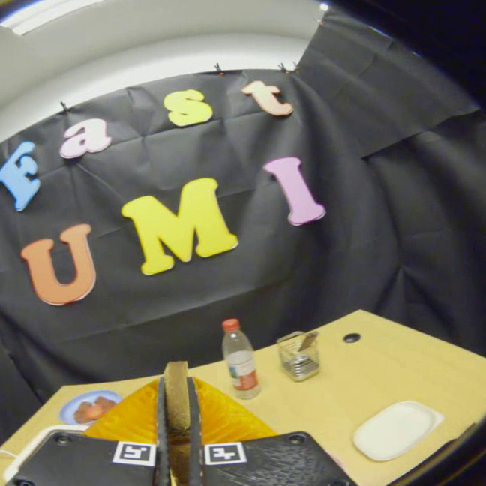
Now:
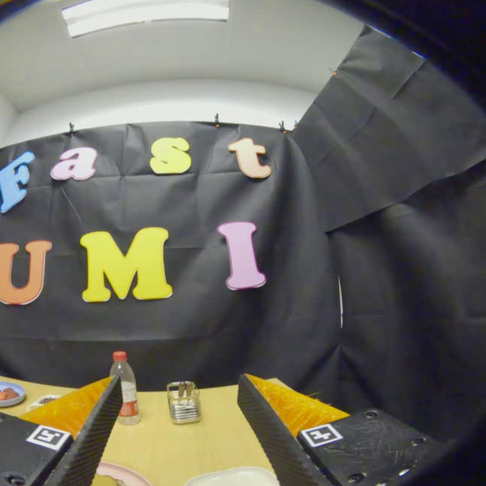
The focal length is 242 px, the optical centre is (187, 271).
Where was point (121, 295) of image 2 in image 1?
[184, 258]
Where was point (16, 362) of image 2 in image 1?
[90, 364]
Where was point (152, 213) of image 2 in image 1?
[191, 165]
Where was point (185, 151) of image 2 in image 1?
[201, 101]
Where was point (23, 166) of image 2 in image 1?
[25, 157]
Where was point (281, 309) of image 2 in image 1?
[343, 237]
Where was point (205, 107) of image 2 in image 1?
[199, 60]
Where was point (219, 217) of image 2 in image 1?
[260, 157]
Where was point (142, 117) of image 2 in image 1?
[137, 80]
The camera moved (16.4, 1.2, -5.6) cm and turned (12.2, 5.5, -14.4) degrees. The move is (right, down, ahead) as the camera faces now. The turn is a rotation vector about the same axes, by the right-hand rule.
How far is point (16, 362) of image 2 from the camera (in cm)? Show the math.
In image 1: (90, 364)
Lens distortion: too large to triangulate
Depth ≈ 74.4 cm
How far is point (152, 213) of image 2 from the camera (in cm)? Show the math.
In image 1: (191, 165)
Lens distortion: too large to triangulate
Depth ≈ 95.1 cm
